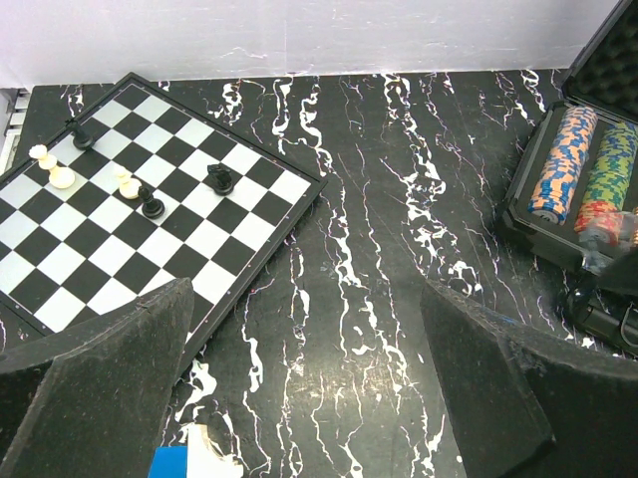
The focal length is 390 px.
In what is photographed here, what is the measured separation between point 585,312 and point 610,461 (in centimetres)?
42.4

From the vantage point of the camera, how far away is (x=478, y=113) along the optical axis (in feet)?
1.82

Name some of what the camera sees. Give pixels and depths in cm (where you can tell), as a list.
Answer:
- small blue-white block (189,465)
- black-and-white chessboard (150,219): 43.1 cm

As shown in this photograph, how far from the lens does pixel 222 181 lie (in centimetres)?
43.7

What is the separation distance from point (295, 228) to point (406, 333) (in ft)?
0.56

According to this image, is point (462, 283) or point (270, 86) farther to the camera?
point (270, 86)

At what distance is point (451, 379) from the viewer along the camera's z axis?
120 mm

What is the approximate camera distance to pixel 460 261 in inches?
17.72

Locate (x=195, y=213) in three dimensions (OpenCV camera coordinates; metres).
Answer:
(-0.130, -0.032, 0.437)

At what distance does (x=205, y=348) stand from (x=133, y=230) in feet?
0.50

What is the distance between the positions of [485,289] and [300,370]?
0.739 feet

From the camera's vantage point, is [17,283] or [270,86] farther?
[270,86]

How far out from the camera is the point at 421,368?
396 millimetres

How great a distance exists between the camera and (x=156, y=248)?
41.6 centimetres

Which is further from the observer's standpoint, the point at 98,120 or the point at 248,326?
the point at 98,120

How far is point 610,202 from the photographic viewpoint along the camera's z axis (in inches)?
16.24

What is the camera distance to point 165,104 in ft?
1.67

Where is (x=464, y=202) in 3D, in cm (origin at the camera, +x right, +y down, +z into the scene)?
(19.0, -4.9, 48.6)
